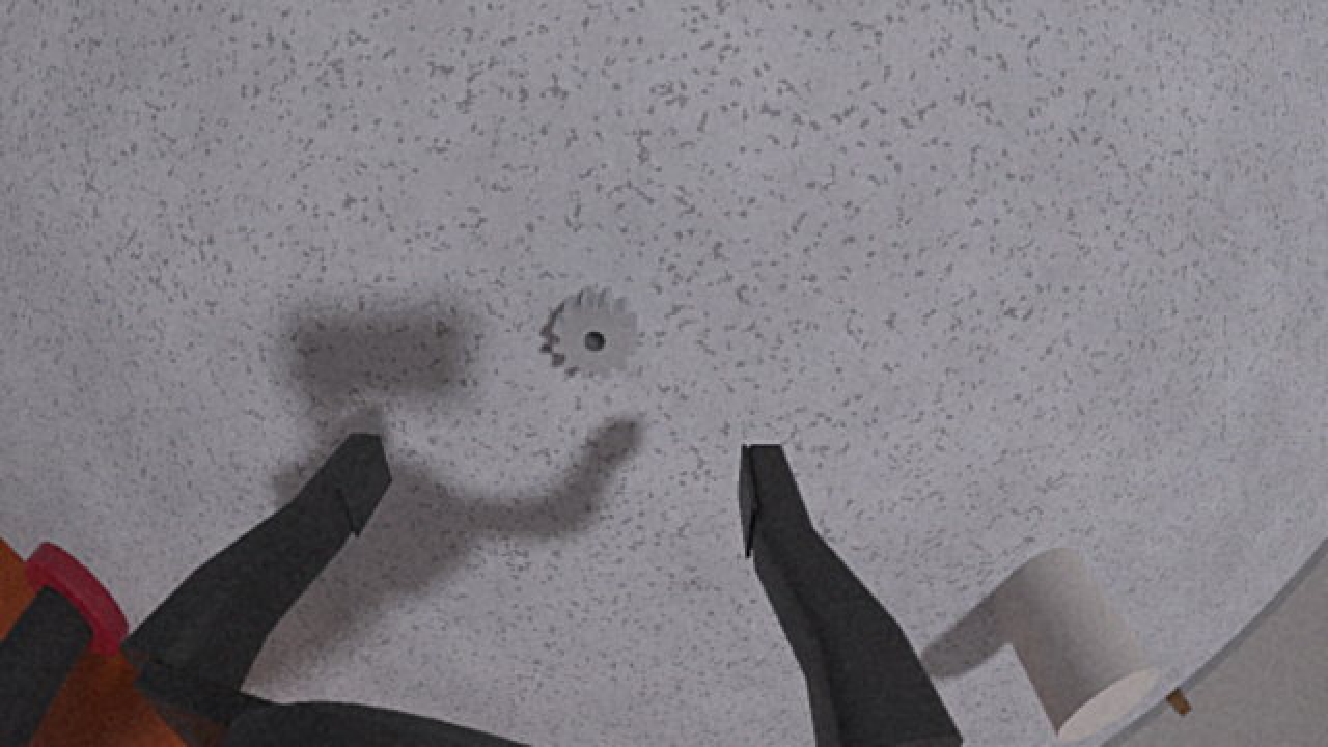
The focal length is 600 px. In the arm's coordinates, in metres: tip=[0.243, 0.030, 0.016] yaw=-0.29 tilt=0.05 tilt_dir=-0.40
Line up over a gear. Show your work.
Gear: pixel (596, 320)
Where the gripper would land: (575, 362)
Offset right in the picture ≈ 0.007 m
Offset up in the picture ≈ 0.012 m
Picture right, in the arm's axes = (cos(yaw), sin(yaw)) = (cos(-0.29), sin(-0.29)) = (0.958, -0.286)
Picture up, in the arm's axes = (-sin(yaw), cos(yaw)) = (0.286, 0.958)
Move = offset right × picture right + offset up × picture up = 0.007 × (0.958, -0.286) + 0.012 × (0.286, 0.958) = (0.010, 0.009) m
New position = tip + move = (0.243, 0.030) + (0.010, 0.009) = (0.253, 0.039) m
Distance to move = √(0.010² + 0.009²) = 0.013 m
Lined up before the move (within 0.02 m)? 0.013 < 0.02, so yes
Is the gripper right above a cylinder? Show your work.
Cylinder: pixel (1071, 644)
Where the gripper would land: (575, 362)
Offset right in the picture ≈ 0.193 m
Offset up in the picture ≈ -0.111 m
Picture right, in the arm's axes = (cos(yaw), sin(yaw)) = (cos(-0.29), sin(-0.29)) = (0.958, -0.286)
Picture up, in the arm's axes = (-sin(yaw), cos(yaw)) = (0.286, 0.958)
Move = offset right × picture right + offset up × picture up = 0.193 × (0.958, -0.286) + (-0.111) × (0.286, 0.958) = (0.153, -0.162) m
New position = tip + move = (0.243, 0.030) + (0.153, -0.162) = (0.396, -0.132) m
Distance to move = √(0.153² + (-0.162)²) = 0.223 m
Lined up (within 0.02 m)? 0.223 ≥ 0.02, so no
